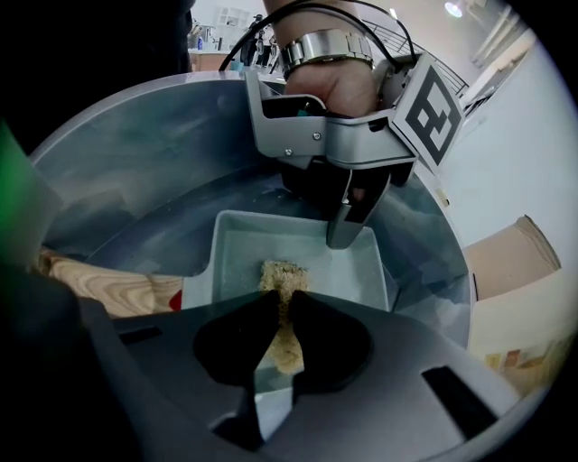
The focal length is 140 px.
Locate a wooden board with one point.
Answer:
(100,284)

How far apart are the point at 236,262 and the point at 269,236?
48 mm

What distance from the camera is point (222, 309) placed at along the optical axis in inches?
2.37

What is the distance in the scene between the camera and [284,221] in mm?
140

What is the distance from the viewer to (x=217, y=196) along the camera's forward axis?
0.515 feet

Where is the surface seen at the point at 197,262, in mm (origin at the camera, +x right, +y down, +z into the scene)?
(-93, 37, 122)

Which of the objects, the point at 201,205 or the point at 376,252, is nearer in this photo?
the point at 201,205

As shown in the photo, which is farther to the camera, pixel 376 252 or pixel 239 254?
pixel 376 252

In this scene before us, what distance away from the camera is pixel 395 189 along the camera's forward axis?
5.92 inches

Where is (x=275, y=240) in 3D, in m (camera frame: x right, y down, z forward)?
(-0.015, 0.017, 0.160)

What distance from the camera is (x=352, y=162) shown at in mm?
72

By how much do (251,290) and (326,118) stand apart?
0.518 feet

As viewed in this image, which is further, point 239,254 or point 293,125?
point 239,254

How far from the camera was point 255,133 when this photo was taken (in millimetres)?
83

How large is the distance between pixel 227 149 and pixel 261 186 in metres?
0.067

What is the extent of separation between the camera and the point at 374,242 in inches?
6.79

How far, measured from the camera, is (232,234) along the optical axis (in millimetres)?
144

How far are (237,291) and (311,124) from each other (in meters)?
0.154

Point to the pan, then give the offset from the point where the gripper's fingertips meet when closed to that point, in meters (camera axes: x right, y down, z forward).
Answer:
[241, 257], offset (-0.043, -0.019, 0.032)
